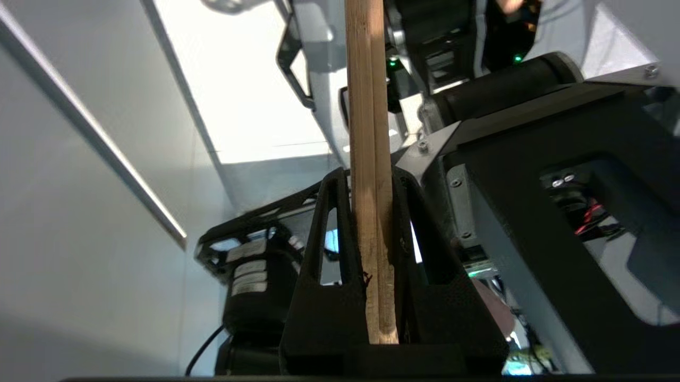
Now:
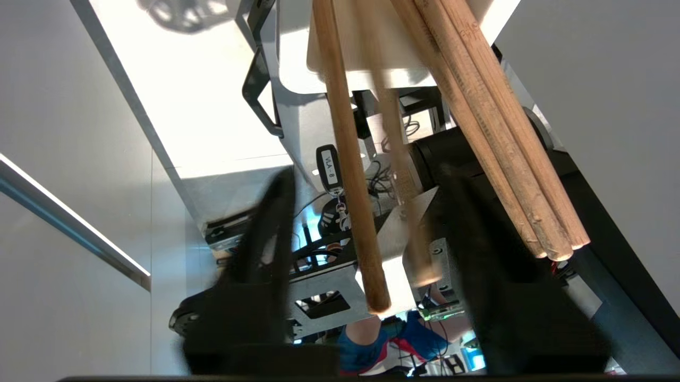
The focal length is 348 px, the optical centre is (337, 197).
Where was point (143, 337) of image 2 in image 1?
[176, 290]
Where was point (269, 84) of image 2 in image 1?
[301, 51]
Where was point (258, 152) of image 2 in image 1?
[293, 139]
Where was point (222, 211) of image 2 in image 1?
[259, 201]
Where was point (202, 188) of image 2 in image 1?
[240, 174]
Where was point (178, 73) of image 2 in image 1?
[222, 56]
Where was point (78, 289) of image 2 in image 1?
[118, 223]
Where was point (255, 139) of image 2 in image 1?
[290, 125]
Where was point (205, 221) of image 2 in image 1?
[243, 210]
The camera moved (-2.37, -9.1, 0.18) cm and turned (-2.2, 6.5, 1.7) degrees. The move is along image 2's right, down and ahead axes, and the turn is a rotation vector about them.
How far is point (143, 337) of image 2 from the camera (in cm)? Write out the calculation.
In image 1: (176, 290)
Lens distortion: small
Without the rotation = (176, 290) rotated by (2.2, -6.5, -1.7) degrees = (130, 287)
Disparity in y = 287 - 337 = -50 px
Pixels from centre = 287 - 197 = 90 px
Depth = (focal length · move down - pixels from centre · move ahead) / disparity = (348 · (-9.1) - 90 · 0.18) / (-50) = (-3166.8 - 16.2) / (-50) = -3183 / (-50) = 63.7 cm
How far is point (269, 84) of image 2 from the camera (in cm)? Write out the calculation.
In image 1: (301, 51)
Lens distortion: small
Without the rotation = (301, 51) rotated by (2.2, -6.5, -1.7) degrees = (255, 34)
Disparity in y = 34 - 84 = -50 px
Pixels from centre = 34 - 197 = -163 px
Depth = (focal length · move down - pixels from centre · move ahead) / disparity = (348 · (-9.1) - (-163) · 0.18) / (-50) = (-3166.8 - (-29.34)) / (-50) = -3137.46 / (-50) = 62.7 cm
